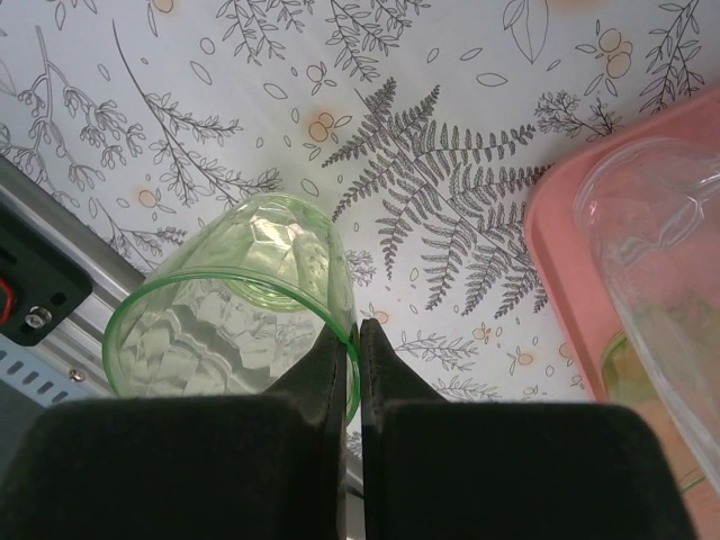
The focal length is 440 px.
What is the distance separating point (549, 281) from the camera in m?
0.215

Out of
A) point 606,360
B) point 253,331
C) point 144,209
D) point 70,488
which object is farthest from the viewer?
point 606,360

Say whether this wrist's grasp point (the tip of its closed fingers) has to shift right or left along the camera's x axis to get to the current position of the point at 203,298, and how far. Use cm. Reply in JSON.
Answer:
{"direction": "left", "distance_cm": 5.7}

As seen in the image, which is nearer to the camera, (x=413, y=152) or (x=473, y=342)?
(x=413, y=152)

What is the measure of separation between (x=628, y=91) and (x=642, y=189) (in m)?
0.053

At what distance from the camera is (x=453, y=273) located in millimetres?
231

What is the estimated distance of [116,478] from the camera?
0.031 meters

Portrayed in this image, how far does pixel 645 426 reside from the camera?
3.5 cm

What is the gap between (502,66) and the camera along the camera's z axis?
18.0 cm

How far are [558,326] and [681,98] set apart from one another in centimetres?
12.3

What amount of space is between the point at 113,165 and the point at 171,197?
0.030m

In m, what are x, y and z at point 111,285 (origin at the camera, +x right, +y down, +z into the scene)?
(-0.142, 0.010, 0.250)

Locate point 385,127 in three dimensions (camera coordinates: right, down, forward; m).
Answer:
(0.010, -0.062, 0.195)

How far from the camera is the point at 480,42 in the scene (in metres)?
0.176

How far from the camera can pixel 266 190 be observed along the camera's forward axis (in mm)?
214

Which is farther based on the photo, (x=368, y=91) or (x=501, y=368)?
(x=501, y=368)

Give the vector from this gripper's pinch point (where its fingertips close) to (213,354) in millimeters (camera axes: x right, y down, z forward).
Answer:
(-51, 12, 8)

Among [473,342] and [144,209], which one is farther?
[473,342]

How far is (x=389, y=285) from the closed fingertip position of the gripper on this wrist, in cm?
9.0

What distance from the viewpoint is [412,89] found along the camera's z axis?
0.186 metres

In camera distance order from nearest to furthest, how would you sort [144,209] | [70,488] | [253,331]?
[70,488], [253,331], [144,209]

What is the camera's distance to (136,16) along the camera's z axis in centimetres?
17.9

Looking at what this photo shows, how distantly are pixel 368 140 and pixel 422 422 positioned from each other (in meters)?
0.178

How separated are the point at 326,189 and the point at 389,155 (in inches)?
1.34

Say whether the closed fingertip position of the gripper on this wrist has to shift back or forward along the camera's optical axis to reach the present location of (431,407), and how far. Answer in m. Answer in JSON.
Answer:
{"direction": "back", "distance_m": 0.114}

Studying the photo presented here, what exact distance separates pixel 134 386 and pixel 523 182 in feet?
0.581

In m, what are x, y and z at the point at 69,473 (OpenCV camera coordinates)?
(-0.021, 0.015, 0.032)
